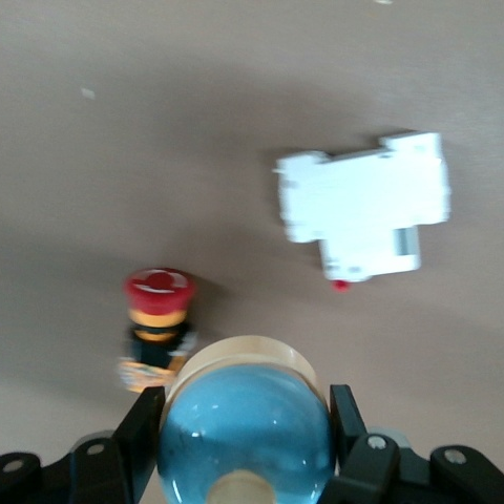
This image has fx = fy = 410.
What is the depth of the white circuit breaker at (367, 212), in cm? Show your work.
Physical size: about 6.2 cm
Edge pixels: (356, 153), (379, 274)
Size in pixels = sqrt((379 - 356)^2 + (274 - 153)^2) = 123 px
Distance from the camera = focal length * physical size / size in pixels = 410 * 6.2 / 123 = 20.7 cm
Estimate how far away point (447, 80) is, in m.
0.205
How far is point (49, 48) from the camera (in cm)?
22.6
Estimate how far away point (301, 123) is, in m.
0.221
